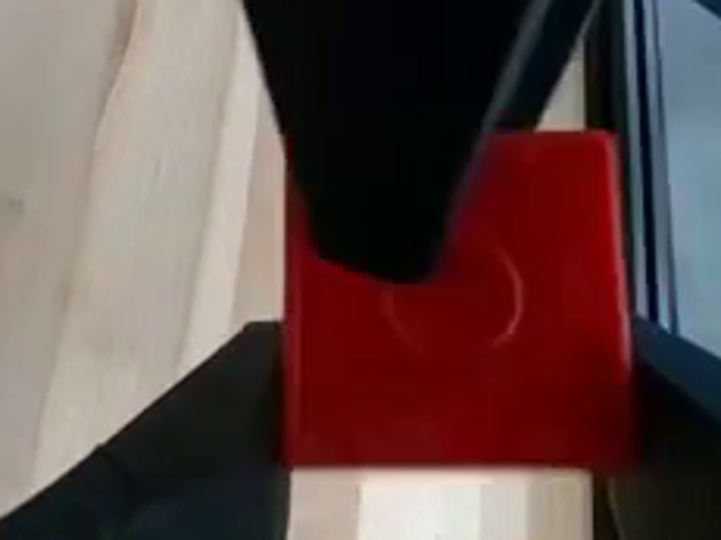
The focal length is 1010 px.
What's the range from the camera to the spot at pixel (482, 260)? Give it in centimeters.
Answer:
Around 9.7 cm.
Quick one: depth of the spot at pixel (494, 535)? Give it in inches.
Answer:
Roughly 12.5 in from the viewpoint.
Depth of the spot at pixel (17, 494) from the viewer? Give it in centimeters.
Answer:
22.6 cm, roughly.
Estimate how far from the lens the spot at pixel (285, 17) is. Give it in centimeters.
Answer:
8.4 cm.
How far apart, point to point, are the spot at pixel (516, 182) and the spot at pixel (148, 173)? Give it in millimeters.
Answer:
That's roughly 182 mm.
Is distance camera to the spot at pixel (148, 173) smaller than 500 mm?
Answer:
Yep
